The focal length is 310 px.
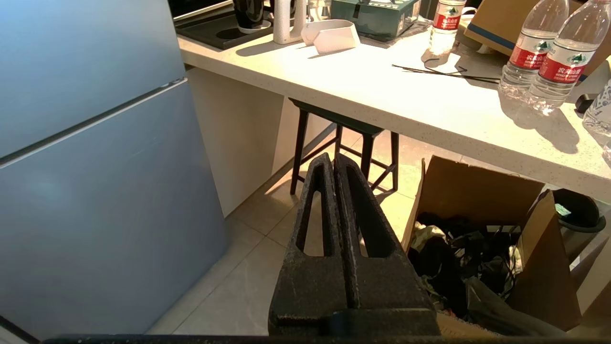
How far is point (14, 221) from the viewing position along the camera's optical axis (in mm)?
624

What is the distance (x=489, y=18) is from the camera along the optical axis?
2.260 ft

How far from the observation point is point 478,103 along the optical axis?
23.88 inches

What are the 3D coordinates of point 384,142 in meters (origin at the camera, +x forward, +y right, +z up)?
(1.839, 0.469, 0.169)

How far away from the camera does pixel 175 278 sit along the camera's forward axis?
110.0 centimetres

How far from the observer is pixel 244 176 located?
134.5 centimetres

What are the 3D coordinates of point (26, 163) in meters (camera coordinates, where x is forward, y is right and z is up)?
(0.605, -0.545, 0.015)

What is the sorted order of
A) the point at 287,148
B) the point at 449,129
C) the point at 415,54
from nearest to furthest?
the point at 449,129 → the point at 415,54 → the point at 287,148

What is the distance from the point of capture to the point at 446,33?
766 millimetres

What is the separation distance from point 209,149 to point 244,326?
64.6cm

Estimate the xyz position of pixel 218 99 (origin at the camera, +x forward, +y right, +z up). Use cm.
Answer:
(105.0, -29.3, 24.3)

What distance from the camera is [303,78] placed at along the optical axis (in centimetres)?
68.8

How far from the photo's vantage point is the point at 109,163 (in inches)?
29.15

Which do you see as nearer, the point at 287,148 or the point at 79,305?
the point at 79,305

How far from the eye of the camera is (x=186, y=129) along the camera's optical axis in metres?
0.892

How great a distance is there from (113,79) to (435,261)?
1145 mm

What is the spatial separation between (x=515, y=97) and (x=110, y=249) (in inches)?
40.88

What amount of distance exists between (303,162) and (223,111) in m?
0.555

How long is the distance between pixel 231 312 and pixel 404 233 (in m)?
0.764

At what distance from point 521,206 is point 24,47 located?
1.417m

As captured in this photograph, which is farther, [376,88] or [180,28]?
[180,28]

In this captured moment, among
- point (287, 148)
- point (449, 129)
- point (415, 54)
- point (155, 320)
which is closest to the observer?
point (449, 129)

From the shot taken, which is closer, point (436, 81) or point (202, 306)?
point (436, 81)
